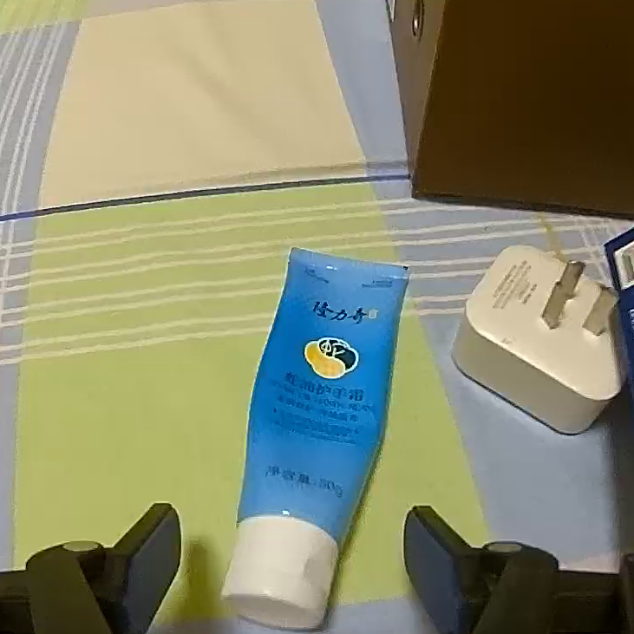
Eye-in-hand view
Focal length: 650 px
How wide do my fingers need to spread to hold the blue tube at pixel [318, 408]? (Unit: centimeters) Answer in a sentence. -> From the image, the width of the blue tube at pixel [318, 408] is estimated at 4.1cm.
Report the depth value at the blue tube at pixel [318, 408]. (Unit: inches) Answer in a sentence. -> Seen from the camera, the blue tube at pixel [318, 408] lies at a depth of 7.9in.
